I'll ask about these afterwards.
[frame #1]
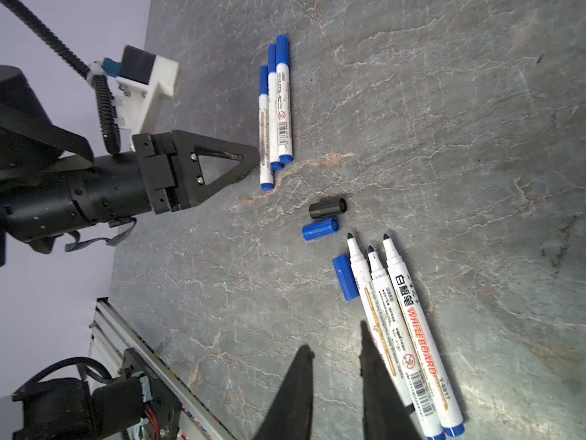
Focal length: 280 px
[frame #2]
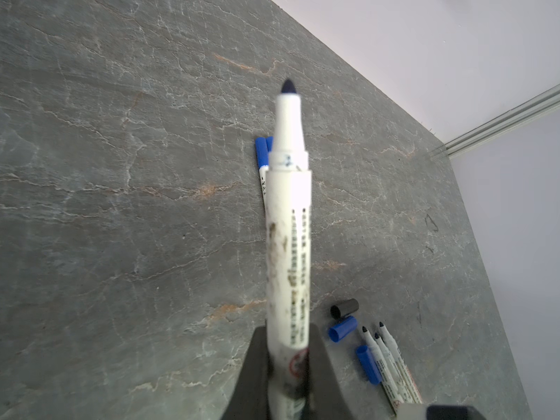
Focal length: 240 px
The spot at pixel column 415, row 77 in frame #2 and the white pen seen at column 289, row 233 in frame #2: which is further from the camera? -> spot at pixel column 415, row 77 in frame #2
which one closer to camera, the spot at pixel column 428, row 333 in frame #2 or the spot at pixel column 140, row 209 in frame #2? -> spot at pixel column 140, row 209 in frame #2
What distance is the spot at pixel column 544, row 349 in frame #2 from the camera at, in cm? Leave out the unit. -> 47.7
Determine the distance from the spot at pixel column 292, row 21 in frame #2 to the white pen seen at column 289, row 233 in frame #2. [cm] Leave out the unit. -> 47.1
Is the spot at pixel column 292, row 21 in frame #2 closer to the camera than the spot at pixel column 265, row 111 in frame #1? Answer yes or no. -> no
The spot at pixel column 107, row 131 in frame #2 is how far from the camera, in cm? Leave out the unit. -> 18.7
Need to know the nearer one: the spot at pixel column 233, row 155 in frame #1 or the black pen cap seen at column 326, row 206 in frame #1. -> black pen cap seen at column 326, row 206 in frame #1
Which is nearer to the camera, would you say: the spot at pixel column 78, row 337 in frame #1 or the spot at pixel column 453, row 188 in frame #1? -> spot at pixel column 453, row 188 in frame #1
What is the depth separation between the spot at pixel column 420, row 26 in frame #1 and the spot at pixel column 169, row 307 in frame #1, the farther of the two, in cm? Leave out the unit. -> 27.0
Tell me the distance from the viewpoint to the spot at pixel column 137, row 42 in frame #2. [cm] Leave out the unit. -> 22.7
